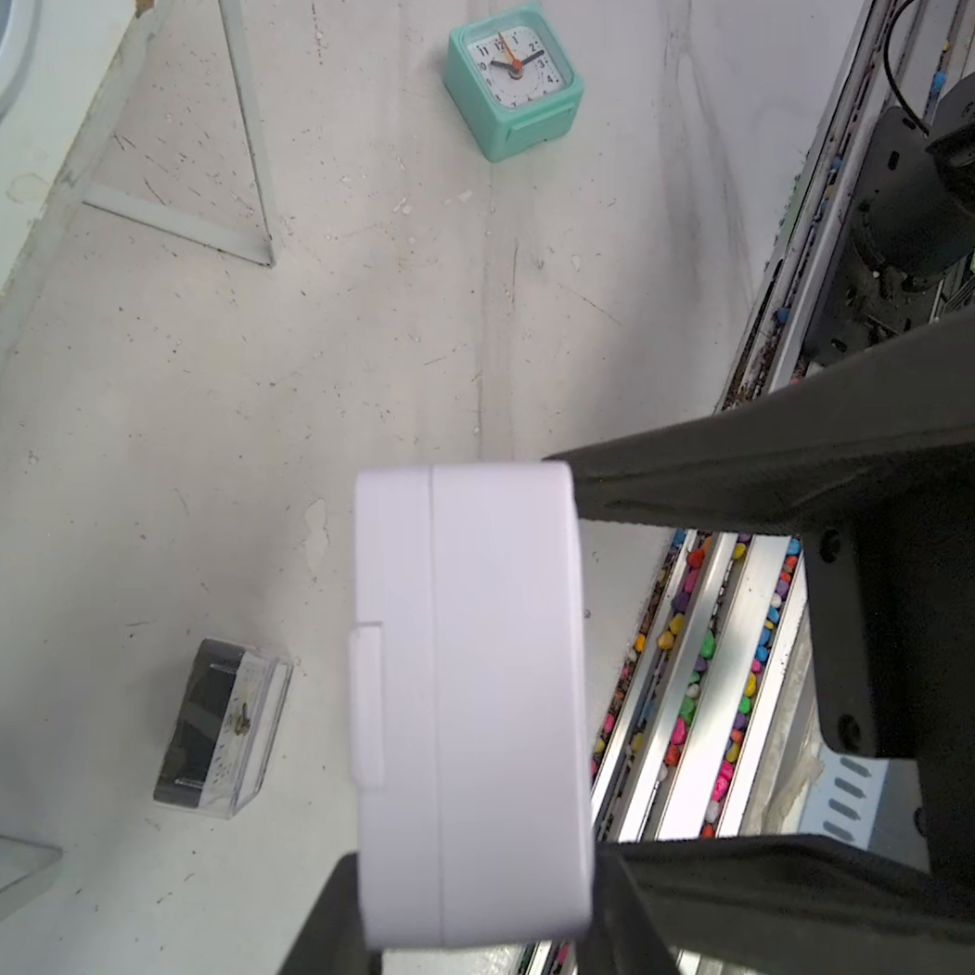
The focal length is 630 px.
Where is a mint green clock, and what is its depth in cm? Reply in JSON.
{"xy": [514, 83], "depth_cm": 35.7}
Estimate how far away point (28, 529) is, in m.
0.284
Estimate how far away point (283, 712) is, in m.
0.290
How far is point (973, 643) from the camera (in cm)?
11.2
